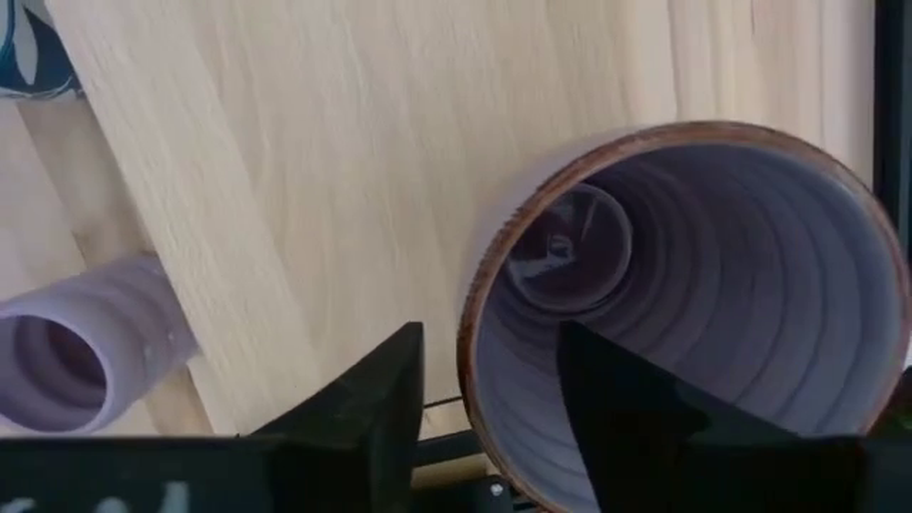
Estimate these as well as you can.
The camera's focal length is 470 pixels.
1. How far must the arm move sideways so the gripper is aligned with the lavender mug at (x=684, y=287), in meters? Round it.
That's 0.07 m to the right.
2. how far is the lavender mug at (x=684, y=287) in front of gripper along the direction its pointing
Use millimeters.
About 45 mm.
